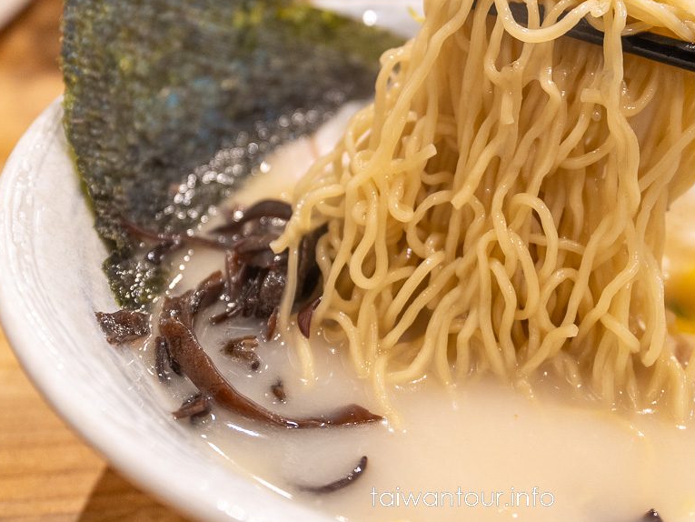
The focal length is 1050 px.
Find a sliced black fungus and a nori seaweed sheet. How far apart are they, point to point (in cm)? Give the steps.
Sliced black fungus: at (214, 379), depth ≈ 19.5 cm
Nori seaweed sheet: at (185, 84), depth ≈ 25.5 cm
Offset across the image ≈ 6.3 cm
Depth offset = 25.5 − 19.5 = 6.0 cm
Distance = √(offset across the image² + depth offset²) = √(6.3² + 6.0²) = 8.7 cm
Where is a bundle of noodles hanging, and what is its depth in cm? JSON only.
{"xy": [532, 175], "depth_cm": 21.5}
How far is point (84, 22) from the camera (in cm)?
22.8
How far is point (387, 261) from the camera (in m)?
0.22
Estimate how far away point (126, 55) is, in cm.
23.8
